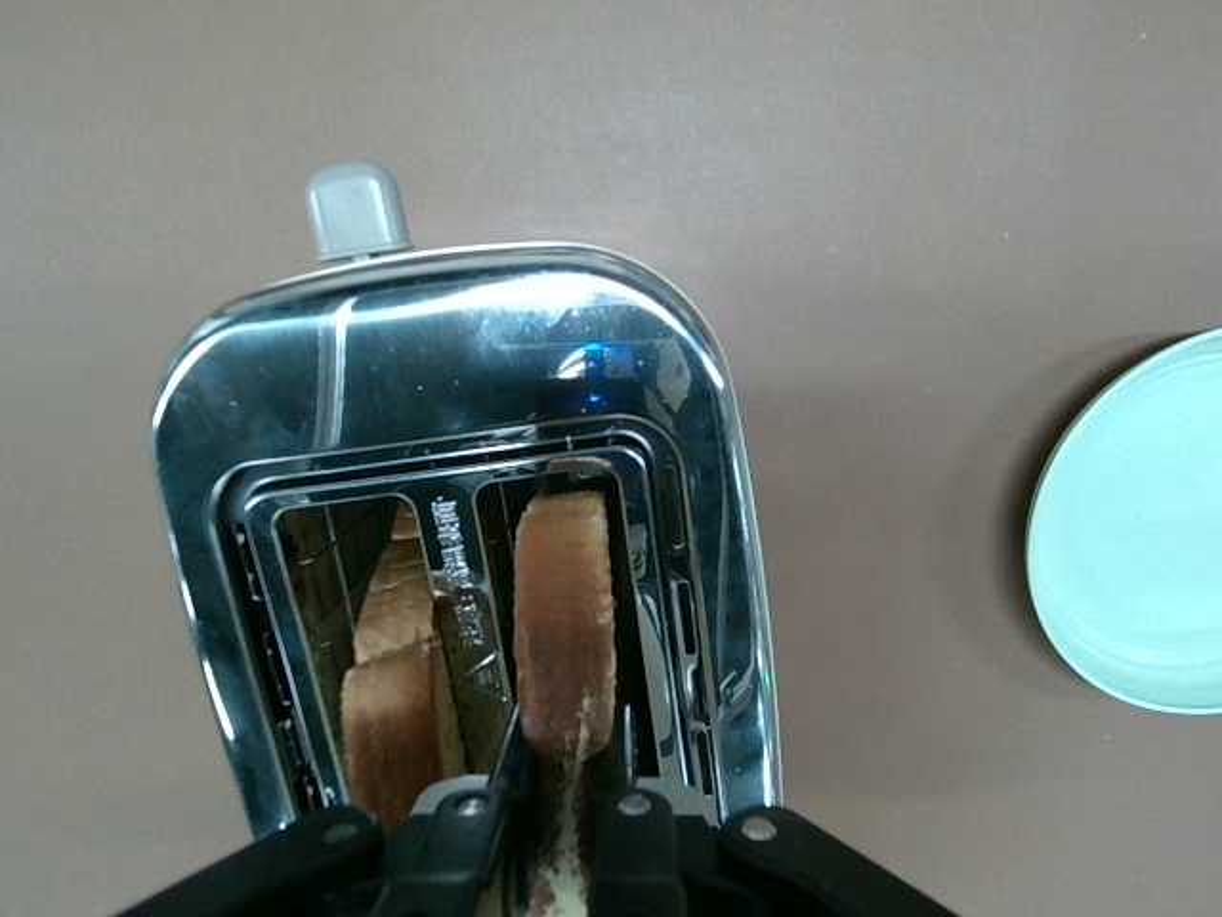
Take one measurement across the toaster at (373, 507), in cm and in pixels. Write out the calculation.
Actual size ≈ 14.9 cm
Edges: (168, 527), (747, 472)
Size in the image = √((747 − 168)² + (527 − 472)²) = 582 px
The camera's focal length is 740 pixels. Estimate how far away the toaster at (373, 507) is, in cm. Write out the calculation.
Depth = focal length × actual size / size in the image = 740 × 14.9 / 582 = 18.9 cm
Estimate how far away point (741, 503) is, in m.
0.19
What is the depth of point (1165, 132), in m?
0.33
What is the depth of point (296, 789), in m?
0.21
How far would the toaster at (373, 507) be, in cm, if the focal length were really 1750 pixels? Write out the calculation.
Depth = focal length × actual size / size in the image = 1750 × 14.9 / 582 = 44.8 cm
